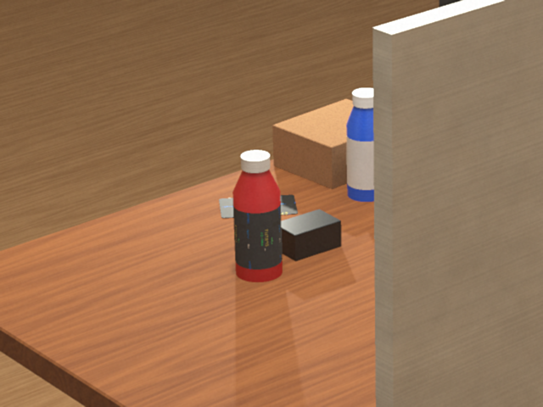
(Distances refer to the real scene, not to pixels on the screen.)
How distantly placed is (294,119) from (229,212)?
0.174 m

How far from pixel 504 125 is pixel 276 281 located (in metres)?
0.636

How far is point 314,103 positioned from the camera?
4906 millimetres

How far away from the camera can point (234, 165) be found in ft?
14.974

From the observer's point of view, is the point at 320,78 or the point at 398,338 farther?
the point at 320,78

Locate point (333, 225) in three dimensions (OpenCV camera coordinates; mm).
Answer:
(66, 23, 2181)

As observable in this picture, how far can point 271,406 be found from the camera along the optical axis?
1882 mm

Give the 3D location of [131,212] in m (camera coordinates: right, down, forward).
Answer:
(-0.158, 0.010, 2.298)

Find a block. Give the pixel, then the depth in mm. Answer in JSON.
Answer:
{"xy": [310, 235], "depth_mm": 2167}

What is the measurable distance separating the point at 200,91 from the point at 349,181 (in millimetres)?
2722

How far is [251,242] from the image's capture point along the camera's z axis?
210.6 cm

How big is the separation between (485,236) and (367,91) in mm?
748

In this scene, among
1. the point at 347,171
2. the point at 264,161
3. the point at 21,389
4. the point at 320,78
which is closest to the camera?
the point at 264,161

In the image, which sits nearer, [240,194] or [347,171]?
[240,194]

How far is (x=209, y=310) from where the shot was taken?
2.066m

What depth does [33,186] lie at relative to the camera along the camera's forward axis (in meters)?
4.489

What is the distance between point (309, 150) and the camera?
7.717ft

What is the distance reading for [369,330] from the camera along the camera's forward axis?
6.617ft
